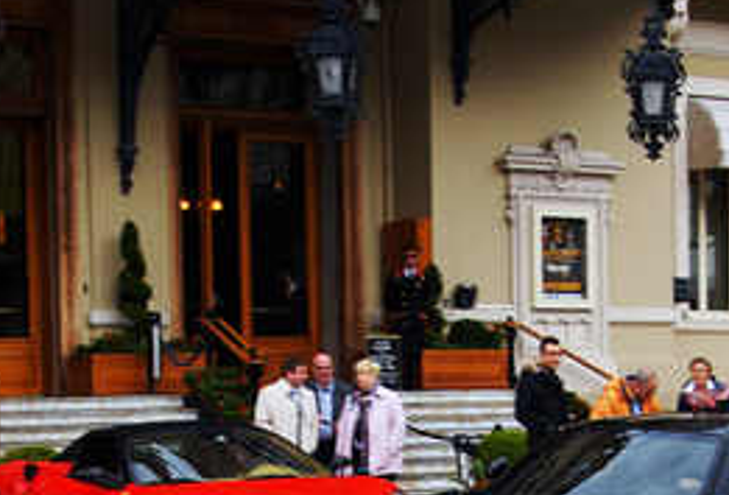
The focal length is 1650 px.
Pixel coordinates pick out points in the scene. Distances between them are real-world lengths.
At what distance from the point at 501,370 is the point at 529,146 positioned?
11.1 ft

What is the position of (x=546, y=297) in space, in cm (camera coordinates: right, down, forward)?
(245, 69, 2280)

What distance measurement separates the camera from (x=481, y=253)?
22.5 metres

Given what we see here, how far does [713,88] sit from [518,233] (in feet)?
14.5

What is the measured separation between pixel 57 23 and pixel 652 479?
14.2 metres

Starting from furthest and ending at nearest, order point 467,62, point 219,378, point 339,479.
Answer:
point 467,62 > point 219,378 > point 339,479

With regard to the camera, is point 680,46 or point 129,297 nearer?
point 129,297

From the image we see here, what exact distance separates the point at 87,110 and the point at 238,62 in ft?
9.03

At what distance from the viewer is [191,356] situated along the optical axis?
2055 centimetres

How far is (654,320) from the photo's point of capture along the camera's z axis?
23.8 m

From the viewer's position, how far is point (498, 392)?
2121 cm

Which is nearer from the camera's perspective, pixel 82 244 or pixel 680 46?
pixel 82 244

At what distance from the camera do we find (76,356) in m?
20.2

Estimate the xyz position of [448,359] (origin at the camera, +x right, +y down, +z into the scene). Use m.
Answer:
(1.06, 1.43, 21.21)

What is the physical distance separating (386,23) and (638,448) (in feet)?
50.0

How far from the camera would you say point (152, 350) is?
66.2ft

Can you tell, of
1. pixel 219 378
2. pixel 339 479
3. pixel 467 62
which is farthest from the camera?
pixel 467 62

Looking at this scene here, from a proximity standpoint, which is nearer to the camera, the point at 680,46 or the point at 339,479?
the point at 339,479

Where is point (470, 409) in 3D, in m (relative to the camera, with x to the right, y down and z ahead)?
(1.31, 2.02, 20.74)

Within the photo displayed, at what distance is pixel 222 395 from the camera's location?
18.7 m

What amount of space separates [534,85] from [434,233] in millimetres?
2671

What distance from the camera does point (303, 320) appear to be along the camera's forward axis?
2296 centimetres

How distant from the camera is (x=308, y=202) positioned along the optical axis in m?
23.2
